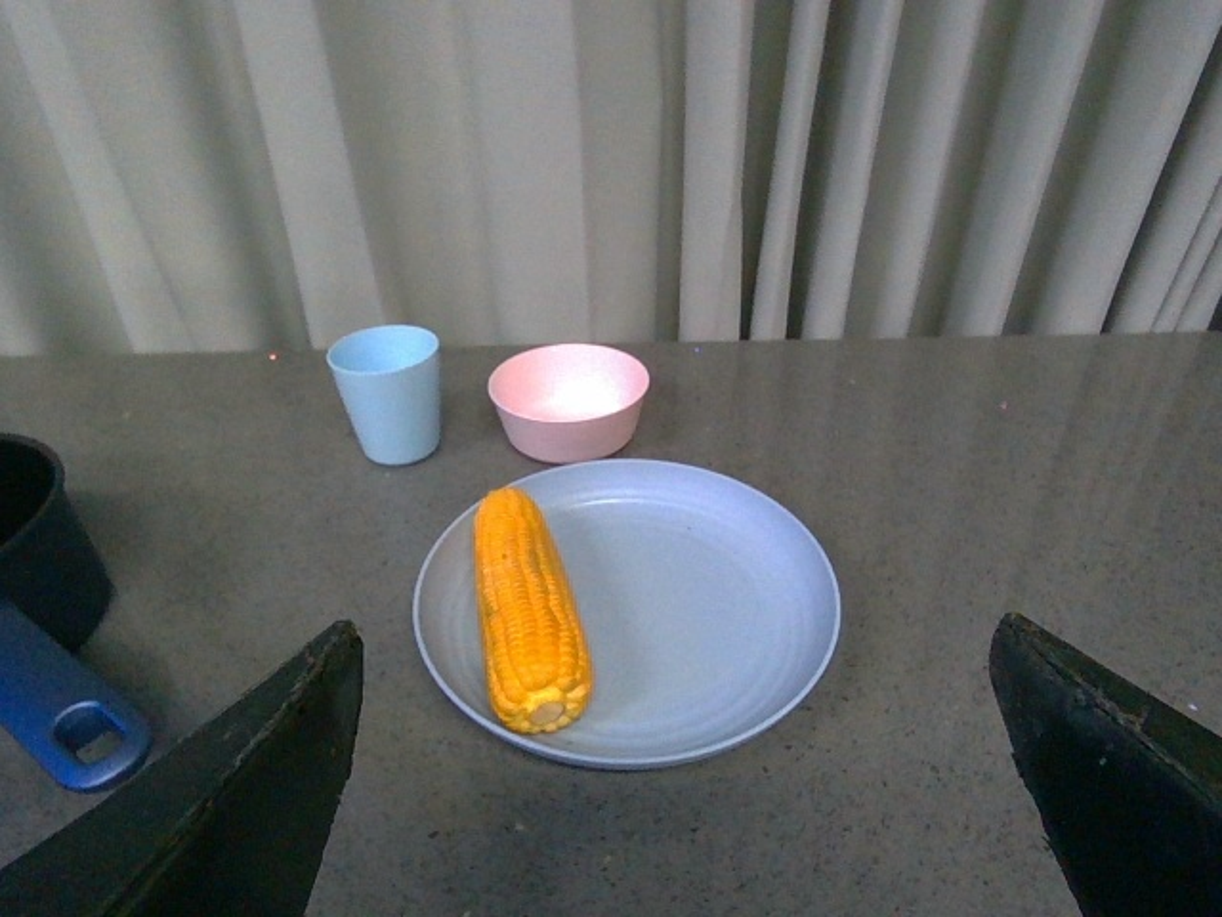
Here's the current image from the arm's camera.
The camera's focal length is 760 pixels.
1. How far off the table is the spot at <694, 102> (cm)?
20.7 cm
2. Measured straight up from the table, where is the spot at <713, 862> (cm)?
0.0 cm
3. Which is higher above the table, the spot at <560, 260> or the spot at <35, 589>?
the spot at <560, 260>
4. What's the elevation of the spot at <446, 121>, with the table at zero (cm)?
19.1 cm
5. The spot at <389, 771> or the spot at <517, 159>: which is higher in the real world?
the spot at <517, 159>
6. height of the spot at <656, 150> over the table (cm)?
16.6 cm
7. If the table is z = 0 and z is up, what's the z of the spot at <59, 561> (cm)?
5.1 cm
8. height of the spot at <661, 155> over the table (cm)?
16.2 cm
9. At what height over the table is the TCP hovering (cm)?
22.6 cm
